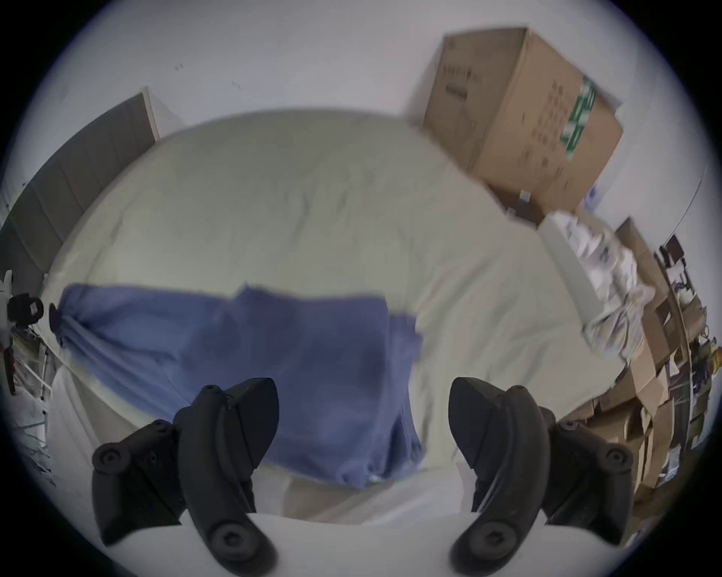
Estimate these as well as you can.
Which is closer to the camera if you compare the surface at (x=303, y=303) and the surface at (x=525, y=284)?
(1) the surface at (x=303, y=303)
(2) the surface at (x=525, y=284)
1
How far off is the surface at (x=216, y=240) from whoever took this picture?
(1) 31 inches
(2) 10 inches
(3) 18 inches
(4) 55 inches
2
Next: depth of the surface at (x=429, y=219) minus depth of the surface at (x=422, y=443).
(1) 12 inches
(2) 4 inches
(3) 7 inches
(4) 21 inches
3
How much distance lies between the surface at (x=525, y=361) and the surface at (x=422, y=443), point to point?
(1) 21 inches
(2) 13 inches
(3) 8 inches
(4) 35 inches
3
